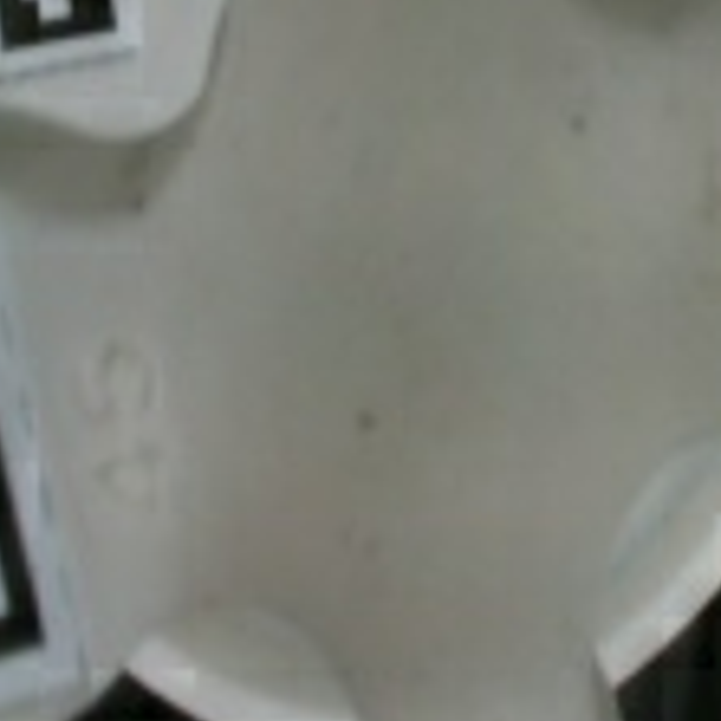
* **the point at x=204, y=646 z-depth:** 0.211 meters
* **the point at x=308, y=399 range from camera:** 0.087 meters
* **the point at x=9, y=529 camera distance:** 0.090 meters
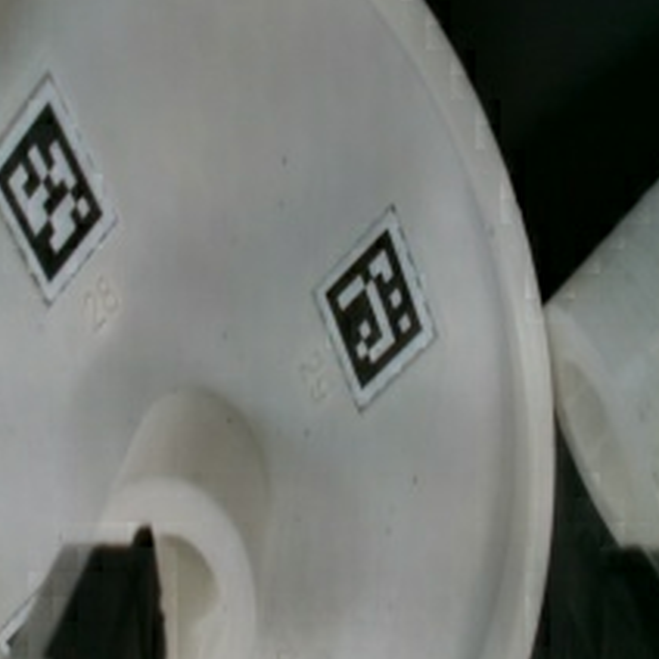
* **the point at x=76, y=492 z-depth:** 0.147 meters
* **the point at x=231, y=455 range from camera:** 0.133 meters
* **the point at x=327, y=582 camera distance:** 0.154 meters
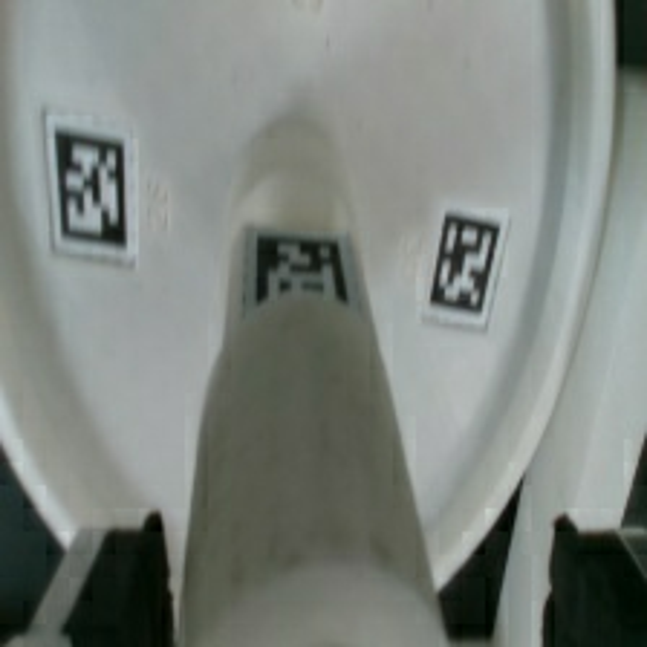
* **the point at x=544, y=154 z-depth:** 0.152 meters
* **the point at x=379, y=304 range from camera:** 0.163 meters
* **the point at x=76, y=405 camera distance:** 0.160 meters
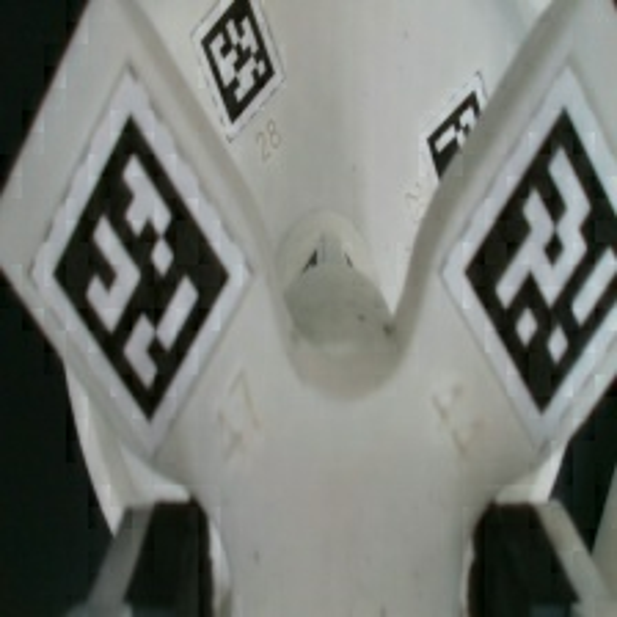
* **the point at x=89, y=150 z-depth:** 0.060 meters
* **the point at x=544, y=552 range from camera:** 0.071 meters
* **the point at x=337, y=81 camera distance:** 0.166 meters
